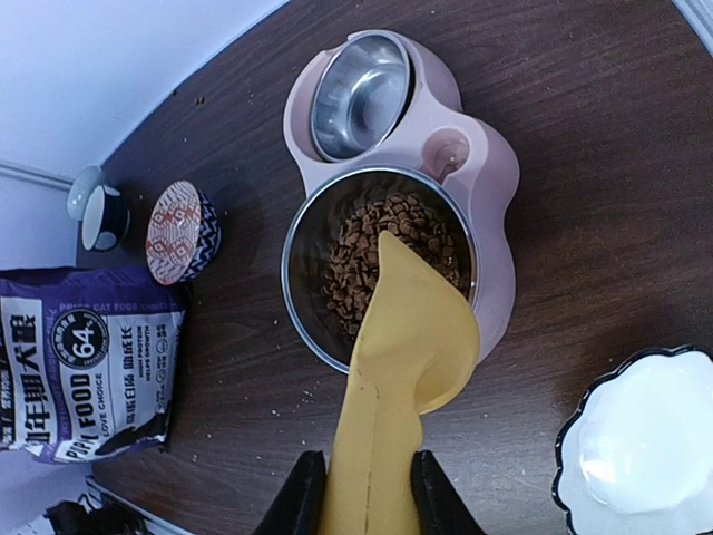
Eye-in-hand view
How far away from the viewer does pixel <120, 90> sit? Answer: 55 cm
Which sits closer to the camera, pixel <256, 268> or pixel <432, 375>, in this frame? Answer: pixel <432, 375>
Tell which is farther away: pixel <105, 371> or pixel <443, 130>. Answer: pixel <105, 371>
